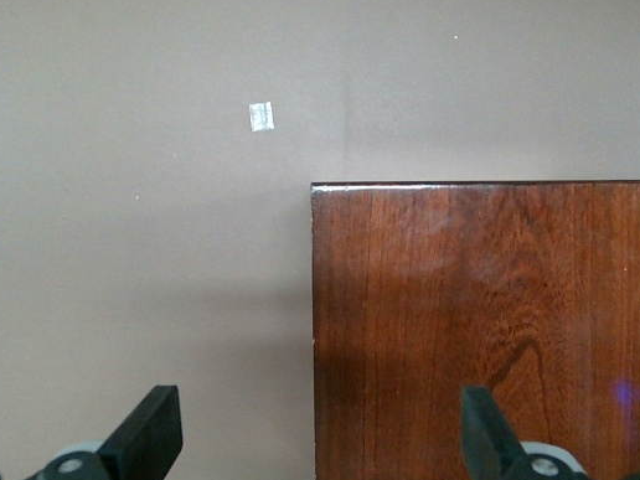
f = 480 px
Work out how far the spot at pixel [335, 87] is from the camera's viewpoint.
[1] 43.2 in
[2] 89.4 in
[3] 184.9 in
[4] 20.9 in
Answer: [4]
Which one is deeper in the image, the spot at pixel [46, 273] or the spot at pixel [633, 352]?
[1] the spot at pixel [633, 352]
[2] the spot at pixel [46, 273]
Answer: [2]
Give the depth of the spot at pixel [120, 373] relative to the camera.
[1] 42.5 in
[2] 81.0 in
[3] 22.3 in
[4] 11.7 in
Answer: [3]
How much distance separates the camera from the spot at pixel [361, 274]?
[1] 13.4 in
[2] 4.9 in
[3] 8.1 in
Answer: [1]
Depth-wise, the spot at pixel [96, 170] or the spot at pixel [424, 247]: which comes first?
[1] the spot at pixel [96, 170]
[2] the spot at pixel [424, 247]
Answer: [2]
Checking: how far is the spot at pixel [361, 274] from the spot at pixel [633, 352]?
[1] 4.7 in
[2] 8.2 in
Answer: [2]
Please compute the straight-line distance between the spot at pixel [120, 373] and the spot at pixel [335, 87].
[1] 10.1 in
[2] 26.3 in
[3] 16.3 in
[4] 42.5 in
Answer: [3]
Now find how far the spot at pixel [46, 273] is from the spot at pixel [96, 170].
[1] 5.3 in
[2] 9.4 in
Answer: [1]
